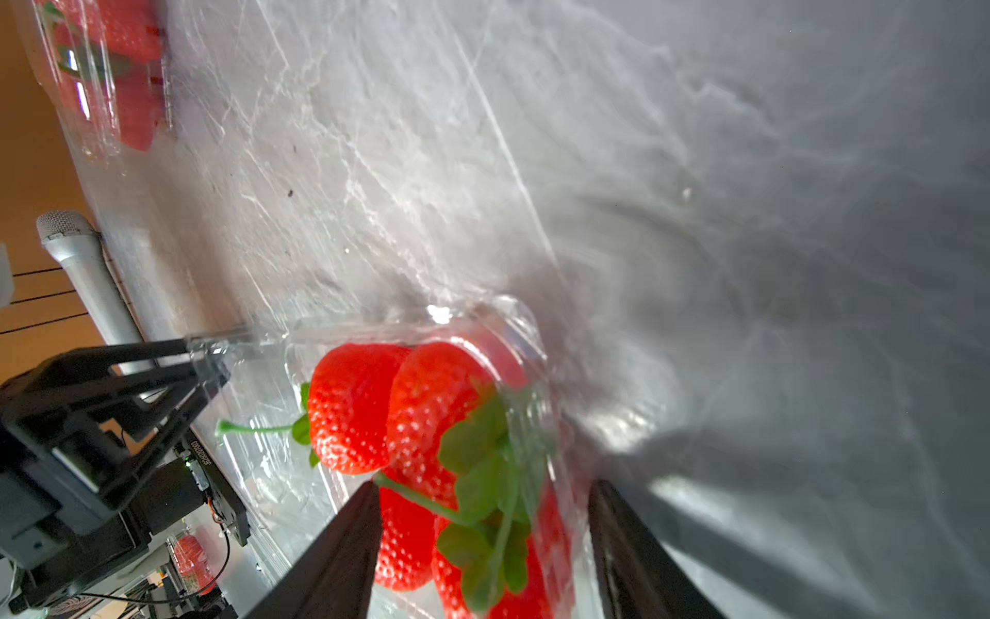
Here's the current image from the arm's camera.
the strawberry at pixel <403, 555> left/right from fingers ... 2.3 cm to the left.
